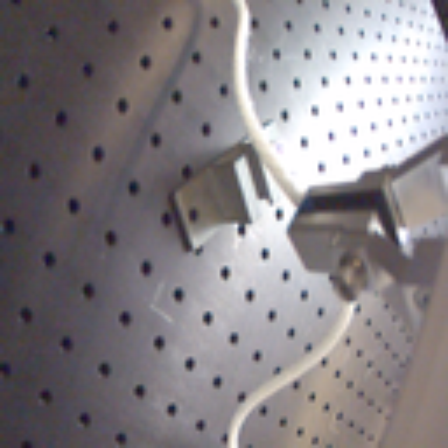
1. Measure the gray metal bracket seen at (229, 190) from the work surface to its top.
2.9 centimeters
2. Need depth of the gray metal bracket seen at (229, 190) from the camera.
21.7 centimeters
